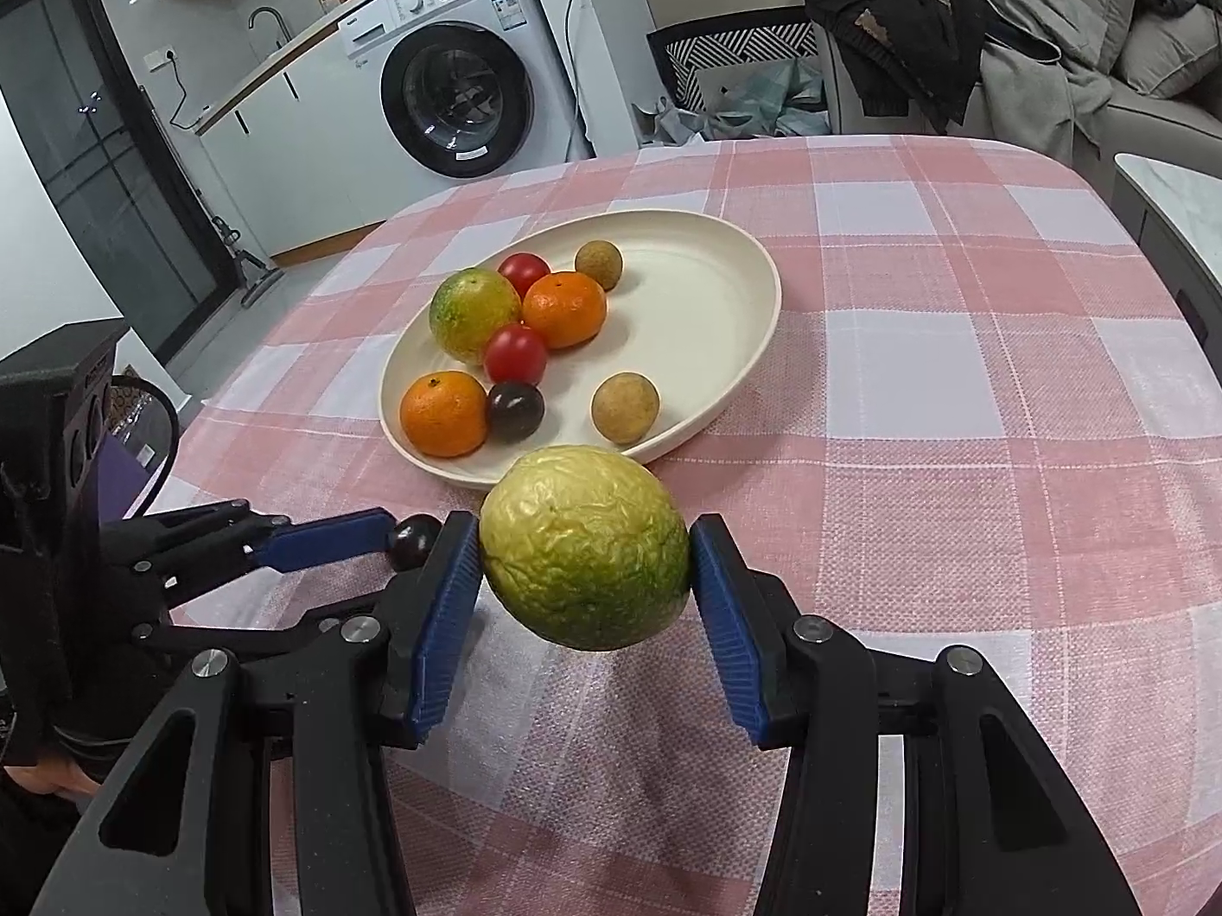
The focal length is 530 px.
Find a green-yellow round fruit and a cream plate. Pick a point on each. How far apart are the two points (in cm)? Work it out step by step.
Green-yellow round fruit: at (586, 540), depth ≈ 10.4 cm
Cream plate: at (696, 298), depth ≈ 25.8 cm
Offset across the image ≈ 9.7 cm
Depth offset = 25.8 − 10.4 = 15.4 cm
Straight-line distance = √(offset across the image² + depth offset²) = √(9.7² + 15.4²) = 18.2 cm
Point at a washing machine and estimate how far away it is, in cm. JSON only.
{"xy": [447, 64], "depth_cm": 132.0}
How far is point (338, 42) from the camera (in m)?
1.27
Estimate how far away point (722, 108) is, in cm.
148.3
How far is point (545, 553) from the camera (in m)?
0.10
